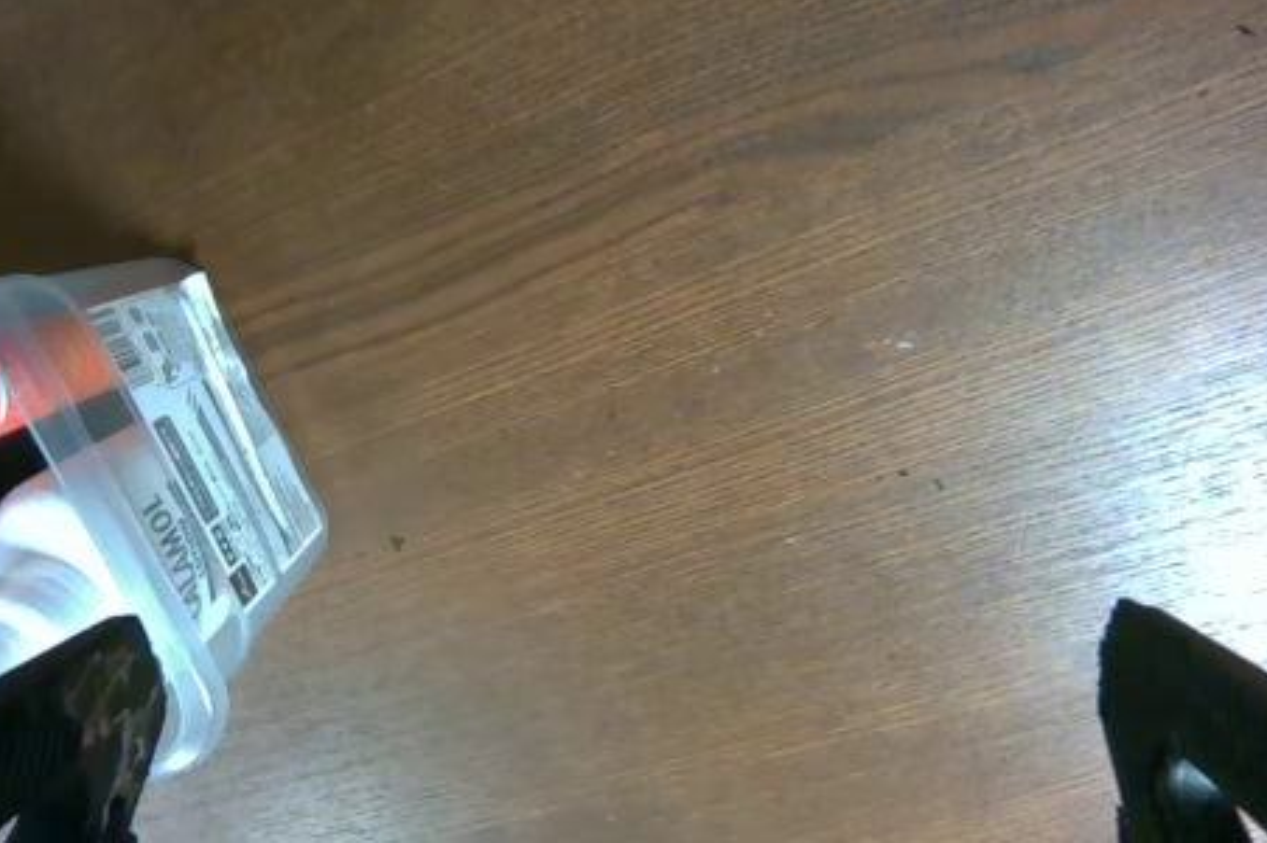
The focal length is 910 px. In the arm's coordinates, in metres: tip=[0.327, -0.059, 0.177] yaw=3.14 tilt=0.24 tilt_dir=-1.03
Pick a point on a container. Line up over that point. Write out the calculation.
Container: at (214, 550)
Spot straight below the gripper: (677, 317)
Gap right in the picture ≈ -0.118 m
Gap up in the picture ≈ -0.052 m
Picture right, in the arm's axes = (cos(yaw), sin(yaw)) = (cos(3.14), sin(3.14)) = (-1.000, 0.002)
Picture up, in the arm's axes = (-sin(yaw), cos(yaw)) = (-0.002, -1.000)
Move = gap right × picture right + gap up × picture up = -0.118 × (-1.000, 0.002) + (-0.052) × (-0.002, -1.000) = (0.118, 0.052) m
New position = tip + move = (0.327, -0.059) + (0.118, 0.052) = (0.445, -0.007) m
Length of the move = √(0.118² + 0.052²) = 0.129 m
Lined up to begin with (within 0.02 m)? 0.129 ≥ 0.02, so no
